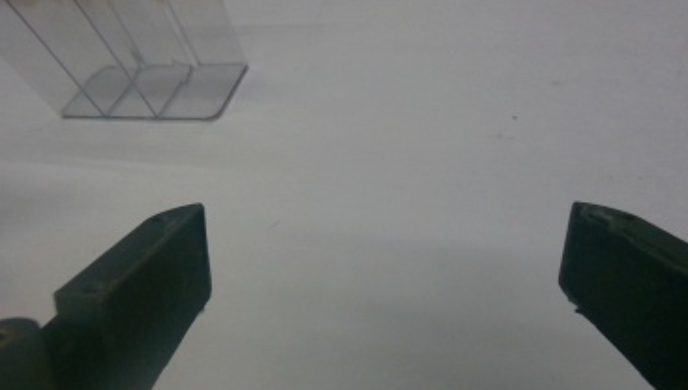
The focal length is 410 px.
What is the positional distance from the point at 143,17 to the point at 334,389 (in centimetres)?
18.9

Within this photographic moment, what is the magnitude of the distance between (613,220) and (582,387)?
0.268ft

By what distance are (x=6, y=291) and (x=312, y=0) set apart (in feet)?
0.910

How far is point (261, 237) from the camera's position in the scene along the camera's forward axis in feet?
0.629

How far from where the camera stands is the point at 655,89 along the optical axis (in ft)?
0.684

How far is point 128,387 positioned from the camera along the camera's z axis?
0.202ft

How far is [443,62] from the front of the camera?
9.83 inches

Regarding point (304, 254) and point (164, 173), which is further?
point (164, 173)

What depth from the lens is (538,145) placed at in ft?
0.650

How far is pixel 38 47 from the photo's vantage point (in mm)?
229

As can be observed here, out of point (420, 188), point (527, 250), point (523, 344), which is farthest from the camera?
point (420, 188)

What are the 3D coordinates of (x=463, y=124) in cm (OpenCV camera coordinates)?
(6.3, -3.7, 21.5)

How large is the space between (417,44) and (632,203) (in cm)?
15.9

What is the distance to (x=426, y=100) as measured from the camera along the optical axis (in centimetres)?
23.2

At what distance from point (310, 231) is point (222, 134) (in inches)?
3.71

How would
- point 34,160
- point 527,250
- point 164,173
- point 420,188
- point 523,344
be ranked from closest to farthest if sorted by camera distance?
1. point 523,344
2. point 527,250
3. point 420,188
4. point 164,173
5. point 34,160

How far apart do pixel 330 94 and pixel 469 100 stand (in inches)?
3.21

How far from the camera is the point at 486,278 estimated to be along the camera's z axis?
0.161 m

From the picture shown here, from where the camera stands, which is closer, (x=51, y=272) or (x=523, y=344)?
(x=523, y=344)

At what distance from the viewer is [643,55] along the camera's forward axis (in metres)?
0.225

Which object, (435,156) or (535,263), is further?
(435,156)

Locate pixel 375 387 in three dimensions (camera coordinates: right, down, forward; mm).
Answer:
(11, 68, 143)

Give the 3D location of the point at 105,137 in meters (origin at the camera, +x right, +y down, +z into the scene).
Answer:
(-0.152, -0.037, 0.260)
